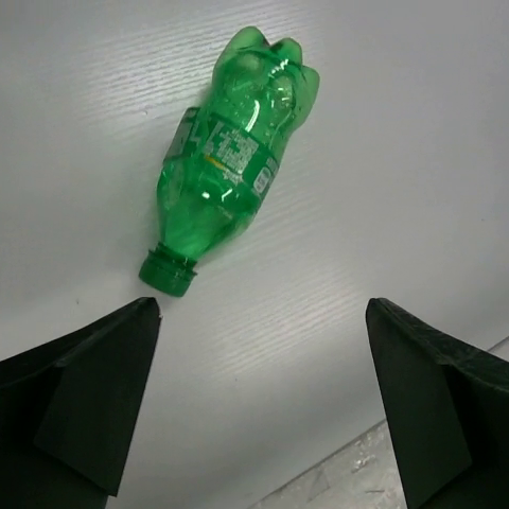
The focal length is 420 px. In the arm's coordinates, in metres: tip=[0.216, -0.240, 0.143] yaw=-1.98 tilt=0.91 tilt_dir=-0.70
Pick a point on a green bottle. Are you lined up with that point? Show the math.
Green bottle: at (223, 159)
Where the gripper would land if it went straight down: (198, 279)
Offset right in the picture ≈ 0.005 m
Offset up in the picture ≈ 0.067 m
Picture right, in the arm's axes = (cos(yaw), sin(yaw)) = (cos(-1.98), sin(-1.98)) = (-0.398, -0.917)
Picture up, in the arm's axes = (-sin(yaw), cos(yaw)) = (0.917, -0.398)
Move = offset right × picture right + offset up × picture up = 0.005 × (-0.398, -0.917) + 0.067 × (0.917, -0.398) = (0.059, -0.031) m
New position = tip + move = (0.216, -0.240) + (0.059, -0.031) = (0.275, -0.271) m
Length of the move = √(0.059² + (-0.031)²) = 0.067 m
Lined up (within 0.02 m)? 0.067 ≥ 0.02, so no
